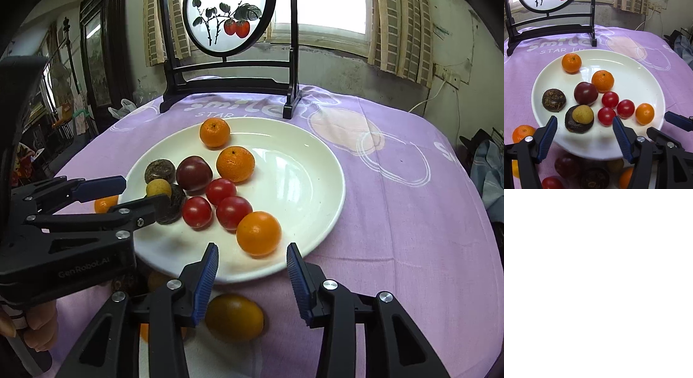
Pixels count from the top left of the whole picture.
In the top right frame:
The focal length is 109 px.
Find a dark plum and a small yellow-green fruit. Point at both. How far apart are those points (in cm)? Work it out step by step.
Dark plum: at (585, 93), depth ≈ 17.1 cm
Small yellow-green fruit: at (582, 114), depth ≈ 13.4 cm
Offset across the image ≈ 2.6 cm
Depth offset = 17.1 - 13.4 = 3.7 cm
Distance = √(offset across the image² + depth offset²) = √(2.6² + 3.7²) = 4.5 cm
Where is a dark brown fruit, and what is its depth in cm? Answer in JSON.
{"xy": [577, 124], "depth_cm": 14.7}
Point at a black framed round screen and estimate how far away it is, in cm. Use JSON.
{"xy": [551, 28], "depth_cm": 36.5}
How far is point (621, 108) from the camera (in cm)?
16.3
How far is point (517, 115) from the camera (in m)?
0.179
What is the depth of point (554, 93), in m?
0.182
